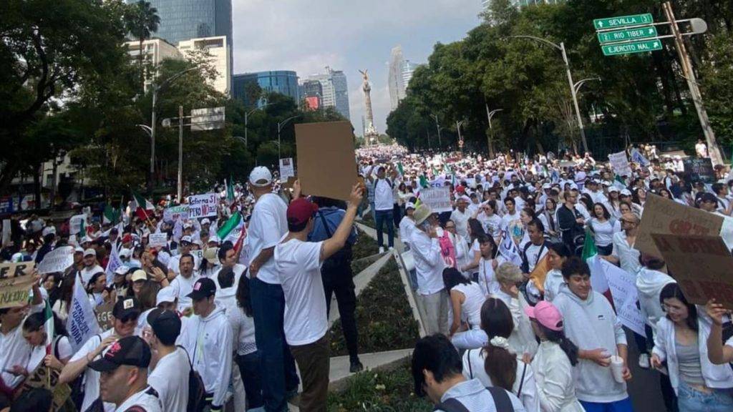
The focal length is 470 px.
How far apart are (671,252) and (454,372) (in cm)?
161

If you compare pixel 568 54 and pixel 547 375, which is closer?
pixel 547 375

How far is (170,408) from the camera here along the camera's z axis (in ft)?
9.50

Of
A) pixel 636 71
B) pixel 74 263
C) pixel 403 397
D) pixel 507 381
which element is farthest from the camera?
pixel 636 71

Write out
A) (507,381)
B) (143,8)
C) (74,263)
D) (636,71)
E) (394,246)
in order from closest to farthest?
(507,381), (74,263), (394,246), (636,71), (143,8)

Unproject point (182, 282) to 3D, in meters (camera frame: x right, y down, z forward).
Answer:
(-2.35, 0.99, 6.07)

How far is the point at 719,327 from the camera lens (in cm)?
281

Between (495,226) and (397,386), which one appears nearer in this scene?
(397,386)

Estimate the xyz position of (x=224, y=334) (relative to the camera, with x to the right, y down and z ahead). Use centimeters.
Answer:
(-118, 106, 392)

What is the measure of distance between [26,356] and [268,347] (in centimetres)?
213

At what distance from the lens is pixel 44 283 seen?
6.79m

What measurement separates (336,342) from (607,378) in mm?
3741

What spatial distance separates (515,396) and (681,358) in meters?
1.63

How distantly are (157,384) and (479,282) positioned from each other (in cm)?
410

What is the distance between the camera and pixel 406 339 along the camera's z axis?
6.25m

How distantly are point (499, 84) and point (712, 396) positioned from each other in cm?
3567

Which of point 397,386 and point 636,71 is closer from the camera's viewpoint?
point 397,386

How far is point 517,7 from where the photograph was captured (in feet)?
135

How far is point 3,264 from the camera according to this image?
14.7 ft

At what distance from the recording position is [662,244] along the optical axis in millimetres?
2861

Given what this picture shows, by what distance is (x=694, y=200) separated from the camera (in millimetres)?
8305

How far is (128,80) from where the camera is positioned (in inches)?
1212

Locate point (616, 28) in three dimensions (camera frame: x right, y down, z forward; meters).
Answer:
(7.64, -5.41, 14.46)
